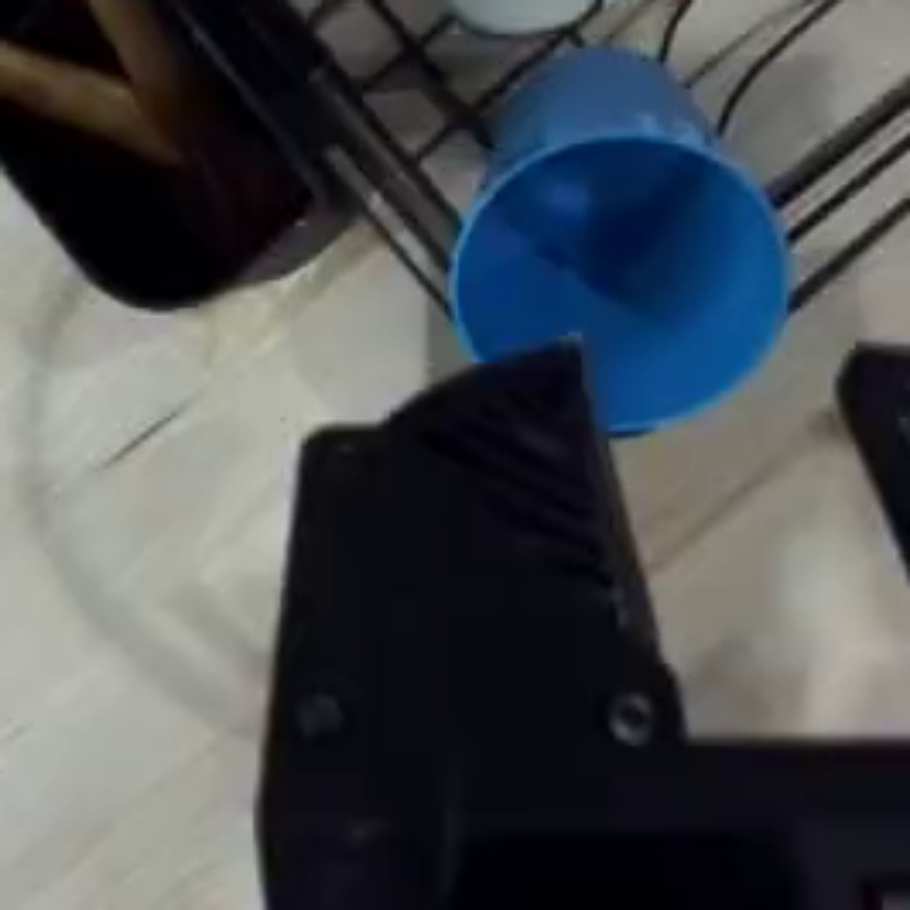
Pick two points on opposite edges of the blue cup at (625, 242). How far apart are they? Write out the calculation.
Actual span ≈ 7.6 cm
Edge pixels: (487, 167), (782, 327)
Span in pixels = √((782 − 487)² + (327 − 167)²) = 336 px
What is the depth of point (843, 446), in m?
0.394
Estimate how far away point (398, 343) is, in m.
0.394
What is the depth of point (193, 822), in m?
0.393
